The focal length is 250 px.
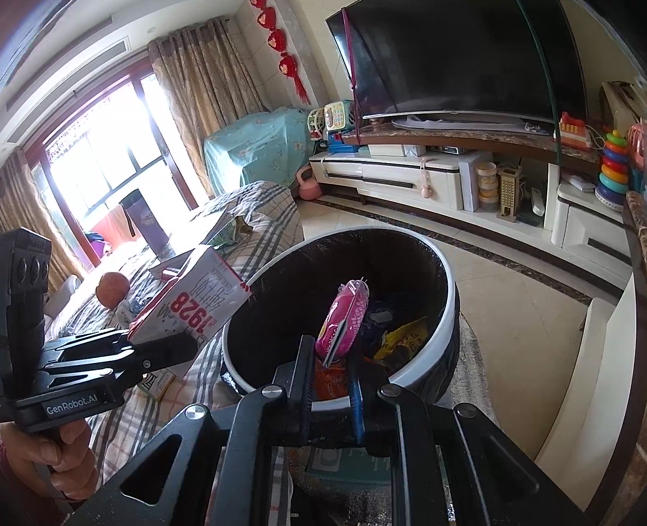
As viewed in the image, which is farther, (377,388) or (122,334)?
(122,334)

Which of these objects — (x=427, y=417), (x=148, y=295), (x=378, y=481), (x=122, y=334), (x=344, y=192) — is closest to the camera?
(x=427, y=417)

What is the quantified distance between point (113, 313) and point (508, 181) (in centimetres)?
129.6

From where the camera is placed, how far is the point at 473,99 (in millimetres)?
759

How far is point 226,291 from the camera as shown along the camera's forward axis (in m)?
0.165

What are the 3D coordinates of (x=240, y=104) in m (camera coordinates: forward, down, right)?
(2.222, -1.712, -0.887)

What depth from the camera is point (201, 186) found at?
2.384 metres

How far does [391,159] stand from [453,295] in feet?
3.805

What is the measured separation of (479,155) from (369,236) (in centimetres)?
90.8

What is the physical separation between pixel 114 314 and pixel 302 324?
0.467 meters

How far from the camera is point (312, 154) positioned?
1788mm

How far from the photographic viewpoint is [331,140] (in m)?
1.561

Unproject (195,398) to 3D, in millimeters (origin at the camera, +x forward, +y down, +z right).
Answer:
(188, 123, -119)

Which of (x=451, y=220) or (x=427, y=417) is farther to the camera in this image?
(x=451, y=220)

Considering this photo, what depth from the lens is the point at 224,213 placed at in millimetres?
537

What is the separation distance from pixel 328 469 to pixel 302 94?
220.9 cm

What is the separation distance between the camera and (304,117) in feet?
5.582

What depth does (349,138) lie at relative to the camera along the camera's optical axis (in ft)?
4.214

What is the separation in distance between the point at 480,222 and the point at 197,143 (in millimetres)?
2474

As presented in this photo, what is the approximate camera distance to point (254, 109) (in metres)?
2.326

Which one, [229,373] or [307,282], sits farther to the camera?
[307,282]

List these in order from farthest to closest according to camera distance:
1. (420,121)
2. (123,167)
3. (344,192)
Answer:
(123,167) → (344,192) → (420,121)

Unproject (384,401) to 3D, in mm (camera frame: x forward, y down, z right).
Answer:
(71, 44, 20)
